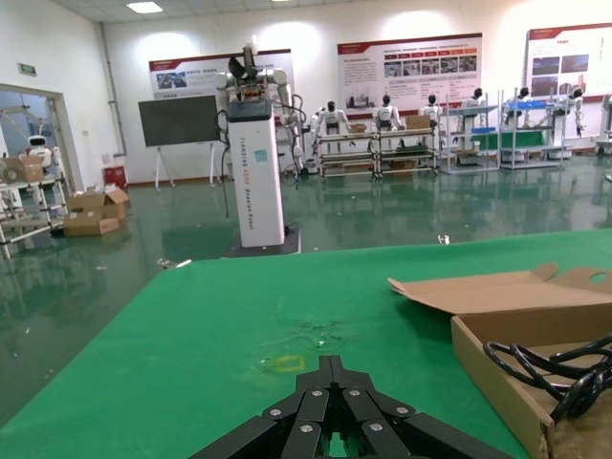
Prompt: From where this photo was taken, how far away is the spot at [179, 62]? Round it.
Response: It's about 6.5 m away.

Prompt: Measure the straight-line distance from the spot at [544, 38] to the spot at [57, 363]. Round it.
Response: Around 7.8 m, point to point.

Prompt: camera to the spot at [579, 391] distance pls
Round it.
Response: About 0.4 m.

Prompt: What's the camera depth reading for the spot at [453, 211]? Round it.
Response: I'd estimate 3.9 m.

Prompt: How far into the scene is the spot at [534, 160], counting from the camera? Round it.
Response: Roughly 5.9 m from the viewpoint.

